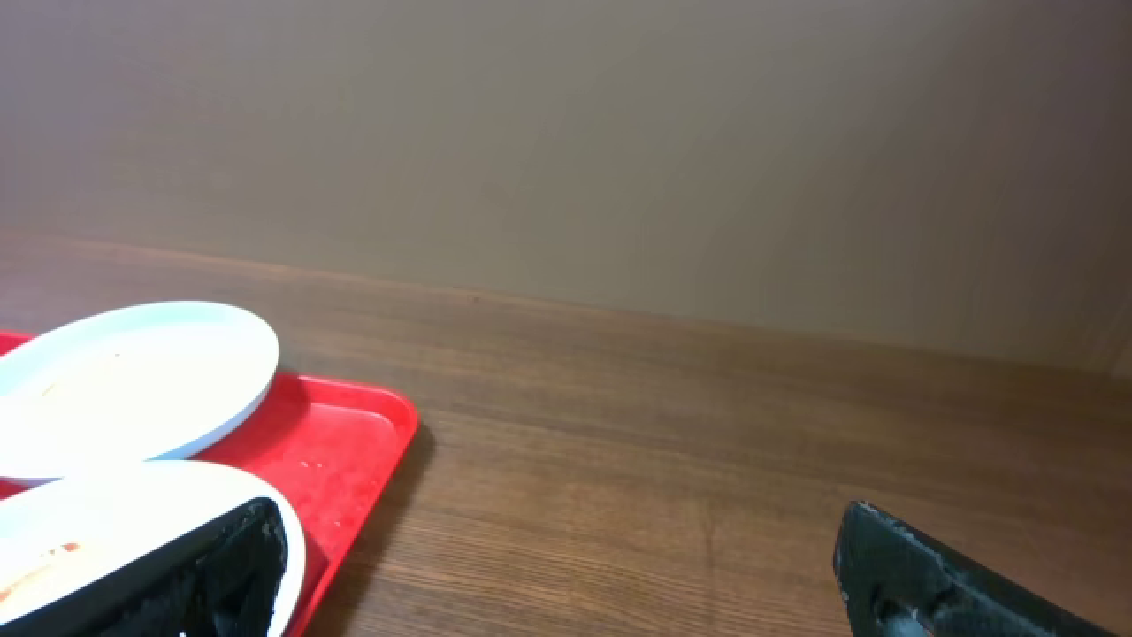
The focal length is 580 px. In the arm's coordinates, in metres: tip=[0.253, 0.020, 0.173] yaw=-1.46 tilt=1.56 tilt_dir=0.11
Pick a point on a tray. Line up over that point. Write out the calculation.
Tray: at (324, 436)
Where the gripper would land: below the picture
Gap right in the picture ≈ -0.145 m
Gap up in the picture ≈ 0.245 m
Picture right, in the arm's axes = (cos(yaw), sin(yaw)) = (cos(-1.46), sin(-1.46)) = (0.111, -0.994)
Picture up, in the arm's axes = (-sin(yaw), cos(yaw)) = (0.994, 0.111)
Move = gap right * picture right + gap up * picture up = -0.145 * (0.111, -0.994) + 0.245 * (0.994, 0.111) = (0.227, 0.171) m
New position = tip + move = (0.253, 0.020) + (0.227, 0.171) = (0.480, 0.191) m
Length of the move = sqrt(0.227^2 + 0.171^2) = 0.284 m
Already lined up (within 0.02 m)? 0.284 >= 0.02, so no
